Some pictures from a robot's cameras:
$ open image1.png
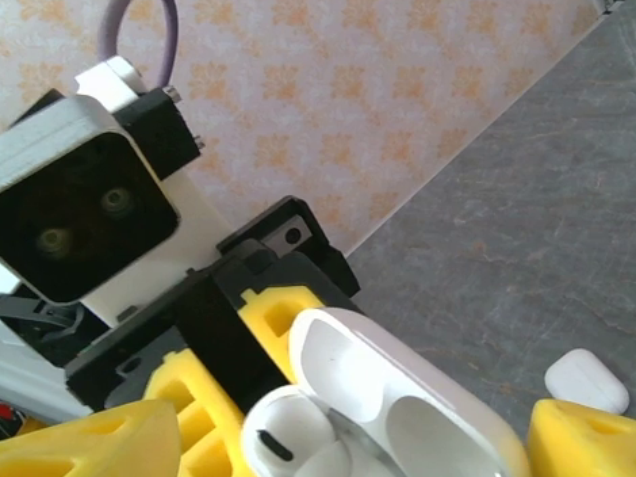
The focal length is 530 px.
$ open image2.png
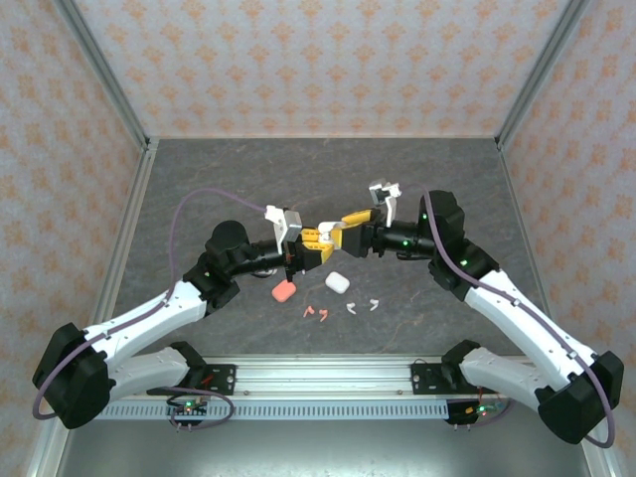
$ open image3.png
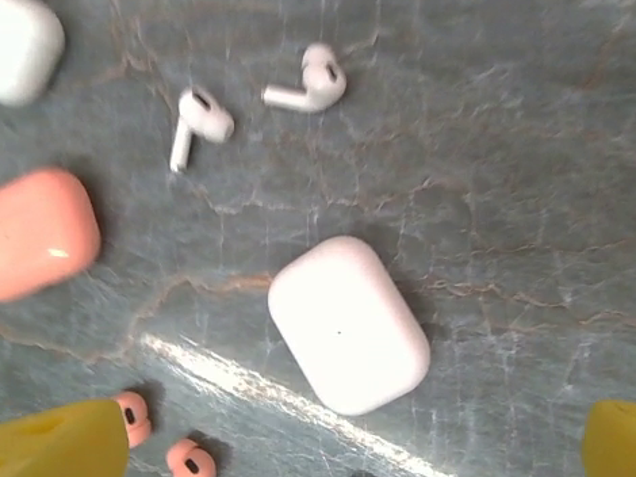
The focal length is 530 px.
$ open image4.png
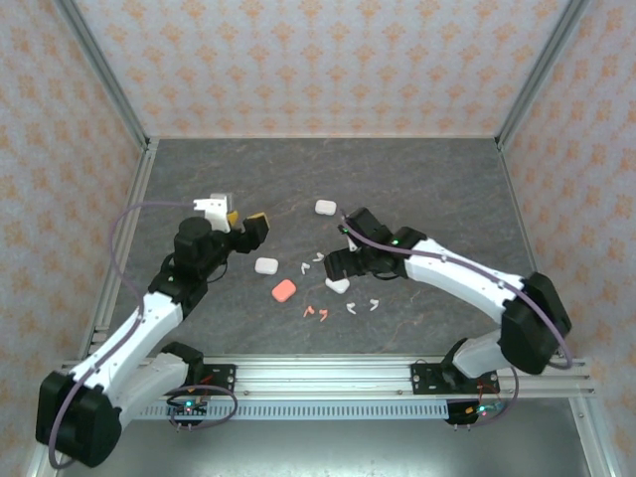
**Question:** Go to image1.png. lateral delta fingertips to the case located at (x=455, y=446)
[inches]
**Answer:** 0.7 inches to the right, more or less.

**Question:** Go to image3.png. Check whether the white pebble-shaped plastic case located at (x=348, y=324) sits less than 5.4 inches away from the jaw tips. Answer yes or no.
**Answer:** Yes

